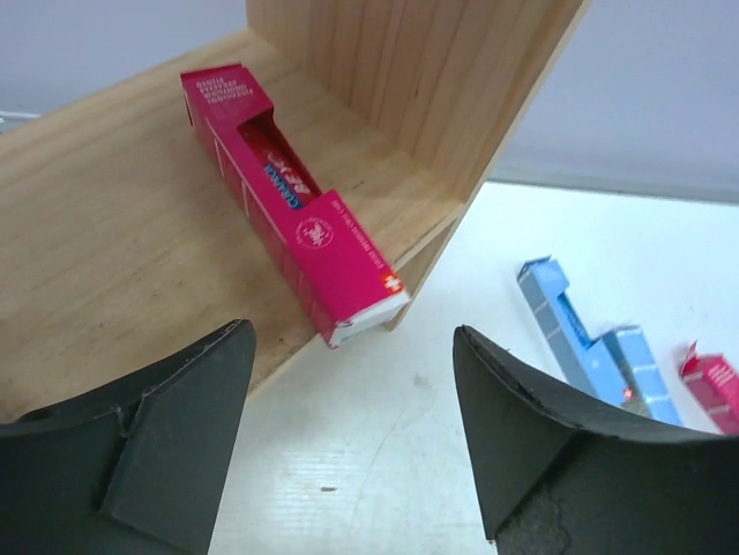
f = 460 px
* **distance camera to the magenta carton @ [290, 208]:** 206 mm
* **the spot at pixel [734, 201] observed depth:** 658 mm
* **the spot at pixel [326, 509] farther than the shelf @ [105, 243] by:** 155 mm
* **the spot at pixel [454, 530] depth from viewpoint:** 385 mm
